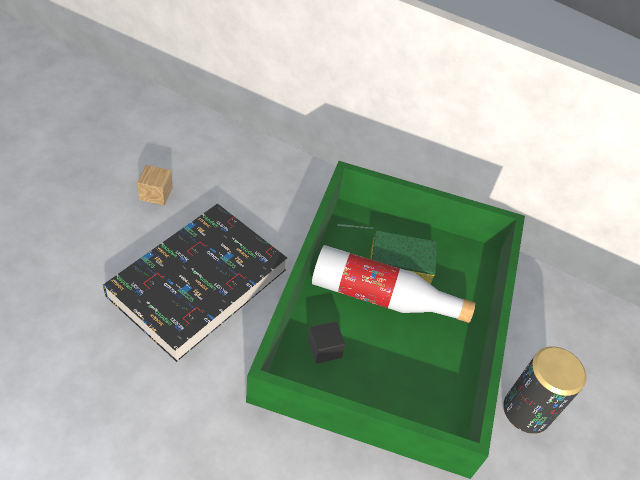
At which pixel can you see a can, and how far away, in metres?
[544,389], 0.812 metres

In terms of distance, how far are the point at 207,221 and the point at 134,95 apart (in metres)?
0.352

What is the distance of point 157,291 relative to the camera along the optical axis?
93.8cm

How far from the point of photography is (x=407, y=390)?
915mm

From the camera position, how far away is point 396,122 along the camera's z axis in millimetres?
1282

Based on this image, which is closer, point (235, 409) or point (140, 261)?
point (235, 409)

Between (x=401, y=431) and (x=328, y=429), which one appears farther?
(x=328, y=429)

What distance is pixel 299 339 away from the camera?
3.105ft

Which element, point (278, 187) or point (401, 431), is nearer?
point (401, 431)

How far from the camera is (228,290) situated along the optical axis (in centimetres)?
95.1

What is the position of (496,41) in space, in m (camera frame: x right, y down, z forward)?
(0.279, -0.313, 1.072)

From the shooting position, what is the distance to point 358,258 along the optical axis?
0.973 metres

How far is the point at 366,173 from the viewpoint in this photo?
106.2cm

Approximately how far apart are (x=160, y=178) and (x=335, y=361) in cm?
39.6

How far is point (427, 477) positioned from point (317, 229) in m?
0.366

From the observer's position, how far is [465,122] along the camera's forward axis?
1205 millimetres

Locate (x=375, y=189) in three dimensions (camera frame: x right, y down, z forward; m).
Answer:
(0.088, -0.080, 1.079)

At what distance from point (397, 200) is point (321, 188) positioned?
13.4cm

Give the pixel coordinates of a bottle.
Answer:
(385, 285)
